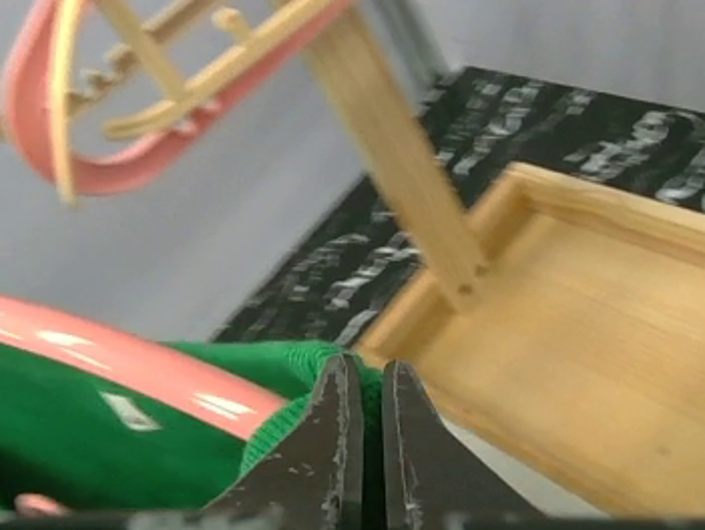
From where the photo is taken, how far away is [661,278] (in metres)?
0.614

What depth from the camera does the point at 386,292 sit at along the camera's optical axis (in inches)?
29.63

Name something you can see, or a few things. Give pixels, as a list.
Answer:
- pink hanger (37,336)

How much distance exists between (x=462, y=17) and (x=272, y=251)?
0.333 meters

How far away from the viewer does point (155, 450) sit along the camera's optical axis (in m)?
0.214

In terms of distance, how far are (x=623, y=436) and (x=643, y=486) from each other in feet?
0.134

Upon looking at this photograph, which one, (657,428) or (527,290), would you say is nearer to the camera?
(657,428)

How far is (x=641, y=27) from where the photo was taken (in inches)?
27.08

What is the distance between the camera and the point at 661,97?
0.740 m

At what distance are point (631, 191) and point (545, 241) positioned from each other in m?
0.090

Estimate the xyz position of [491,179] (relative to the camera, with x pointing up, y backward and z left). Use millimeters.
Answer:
(86, -788, -139)

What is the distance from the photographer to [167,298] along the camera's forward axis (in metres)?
0.862

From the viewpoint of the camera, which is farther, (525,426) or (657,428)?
(525,426)

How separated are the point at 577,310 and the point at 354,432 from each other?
559 millimetres

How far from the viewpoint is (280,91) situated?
2.828 ft

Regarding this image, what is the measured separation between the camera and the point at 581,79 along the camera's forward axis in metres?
0.805

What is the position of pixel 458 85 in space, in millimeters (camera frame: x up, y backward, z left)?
(208, -913, -124)

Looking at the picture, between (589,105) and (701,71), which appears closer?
(701,71)
